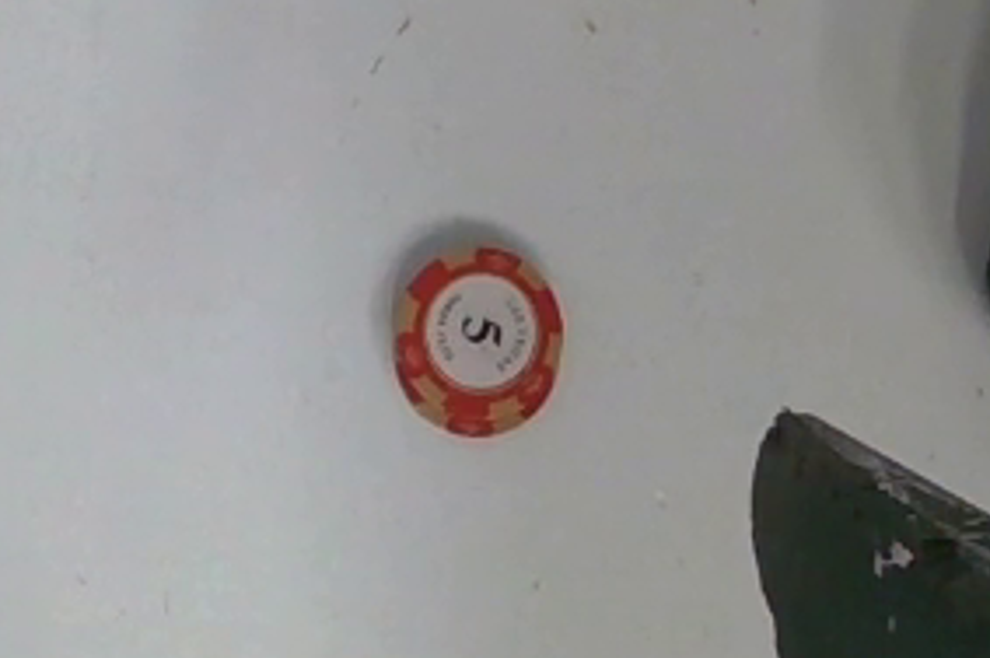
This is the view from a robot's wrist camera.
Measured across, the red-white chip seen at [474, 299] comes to 4 centimeters.
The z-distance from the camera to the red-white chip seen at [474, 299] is 35 centimeters.
